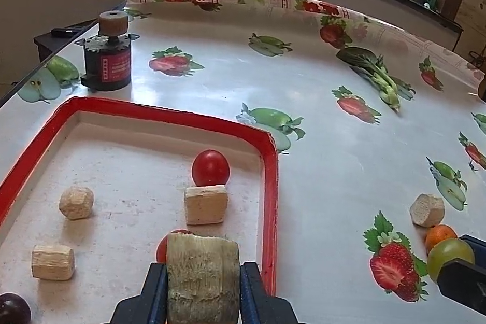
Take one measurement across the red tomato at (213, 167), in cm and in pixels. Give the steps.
Real span ≈ 3.1 cm
Opposite edges: (191, 167), (229, 167)
Apparent span = 229 - 191 = 38 px
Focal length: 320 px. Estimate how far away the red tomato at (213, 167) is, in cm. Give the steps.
Depth = focal length · real span / apparent span = 320 · 3.1 / 38 = 26.1 cm
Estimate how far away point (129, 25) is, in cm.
50.8
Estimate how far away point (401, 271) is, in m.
0.24
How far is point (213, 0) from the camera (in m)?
0.49
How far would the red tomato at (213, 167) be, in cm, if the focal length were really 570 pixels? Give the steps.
Depth = focal length · real span / apparent span = 570 · 3.1 / 38 = 46.5 cm
